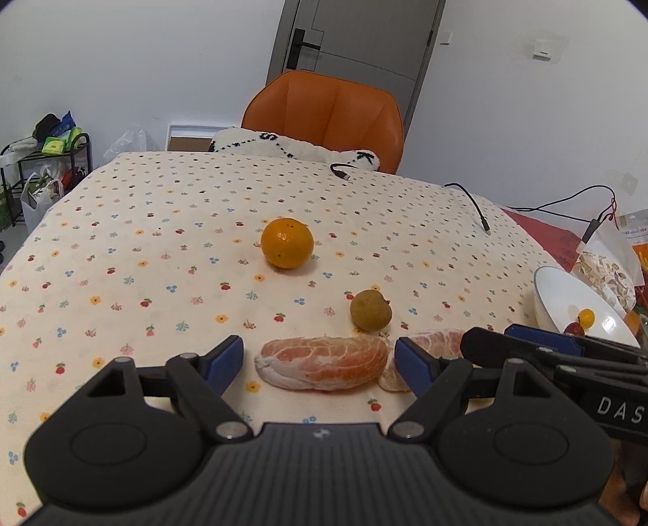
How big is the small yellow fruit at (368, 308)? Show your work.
True size ~ 2.7 cm
Endpoints: (360, 292), (379, 330)
Apparent size = sqrt((379 - 360)**2 + (330 - 292)**2) = 42 px
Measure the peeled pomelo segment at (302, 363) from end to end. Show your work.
True size ~ 6.8 cm
Endpoints: (255, 365), (386, 362)
Apparent size = sqrt((386 - 255)**2 + (365 - 362)**2) = 131 px
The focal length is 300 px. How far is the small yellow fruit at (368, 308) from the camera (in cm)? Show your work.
Distance from the camera = focal length * true size / apparent size = 300 * 2.7 / 42 = 19.3 cm
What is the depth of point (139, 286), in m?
0.177
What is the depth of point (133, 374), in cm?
7.5
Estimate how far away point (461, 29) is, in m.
1.079
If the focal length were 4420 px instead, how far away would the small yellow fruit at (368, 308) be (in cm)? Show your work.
Distance from the camera = focal length * true size / apparent size = 4420 * 2.7 / 42 = 284.1 cm
